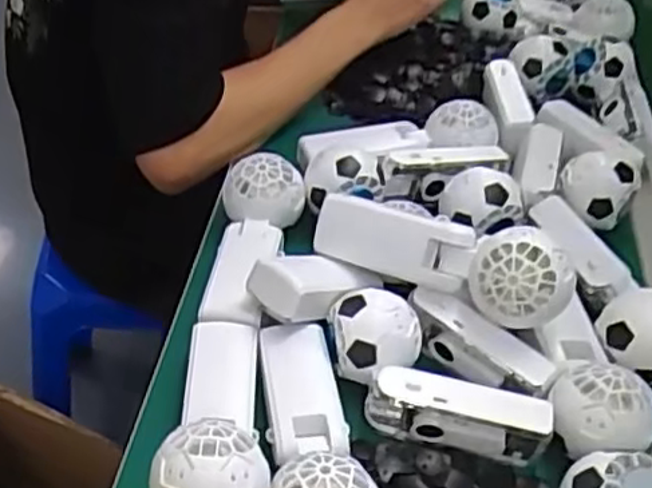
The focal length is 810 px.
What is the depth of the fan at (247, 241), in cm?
59.9
